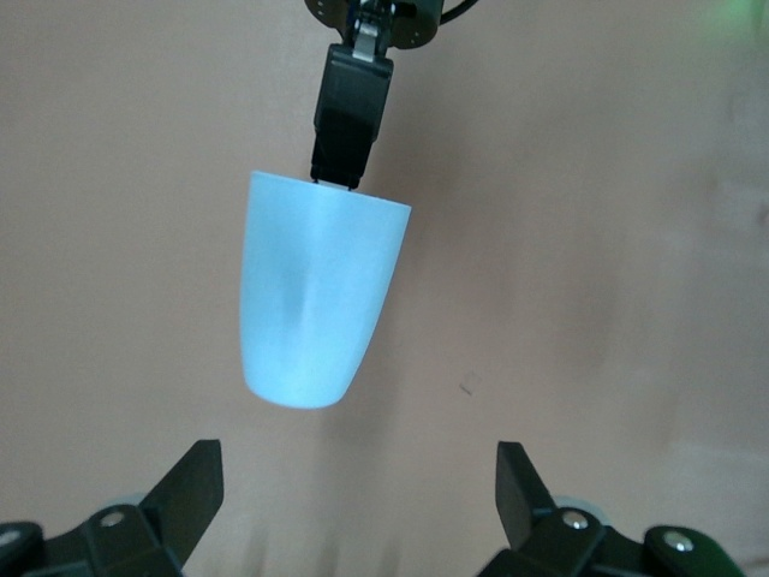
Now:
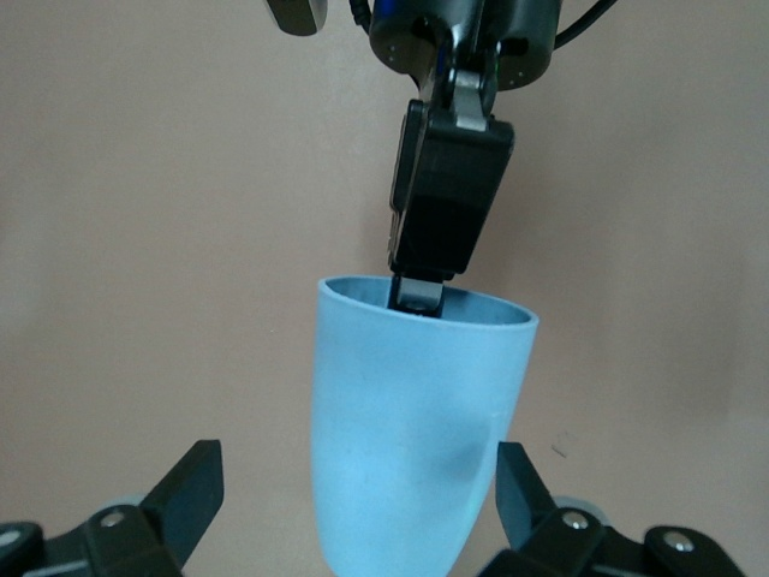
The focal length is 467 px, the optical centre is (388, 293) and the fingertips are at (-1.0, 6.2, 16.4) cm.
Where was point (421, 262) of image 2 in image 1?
[330, 165]
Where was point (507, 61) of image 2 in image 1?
[404, 22]
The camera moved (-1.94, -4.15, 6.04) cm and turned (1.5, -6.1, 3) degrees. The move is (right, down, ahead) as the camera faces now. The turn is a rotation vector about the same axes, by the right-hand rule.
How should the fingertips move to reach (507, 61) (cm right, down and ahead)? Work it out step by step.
Same point in image 1: (404, 22)
Lens distortion: small
With the camera's turn undone = (404, 22) rotated by (-1.5, 6.1, -3) degrees = (440, 34)
Shift in x = 440 - 507 = -67 px
Pixels from centre = 440 - 388 = 52 px
Depth = (focal length × move right - pixels from centre × move ahead) / shift = (467 × (-1.94) - 52 × 6.04) / (-67) = (-905.98 - 314.08) / (-67) = -1220.06 / (-67) = 18.2 cm
Right of the camera = (x - centre x) × depth / focal length = (507 - 388) × 18.2 / 467 = 4.6 cm
Down from the camera = (y - centre y) × depth / focal length = (61 - 293) × 18.2 / 467 = -9.0 cm
Offset = (right, down, depth) - fingertips = (4.6, -9.0, 18.2) - (-1.0, 6.2, 16.4) = (5.6, -15.2, 1.8) cm
Between the fingers? no
